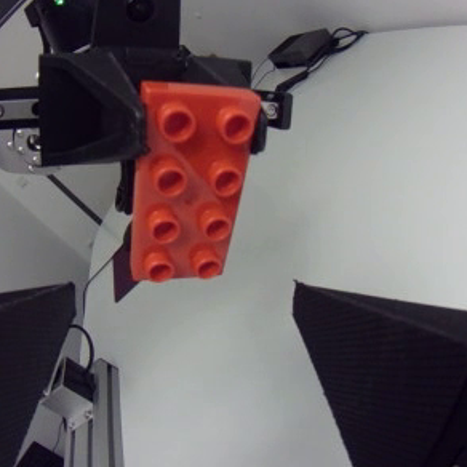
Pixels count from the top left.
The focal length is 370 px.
<question>How much is the width of the red brick?
A) 3.0 centimetres
B) 4.8 centimetres</question>
<answer>A</answer>
<question>Estimate the camera's range to the red brick.
A) 39.6 centimetres
B) 10.5 centimetres
C) 20.4 centimetres</question>
<answer>B</answer>
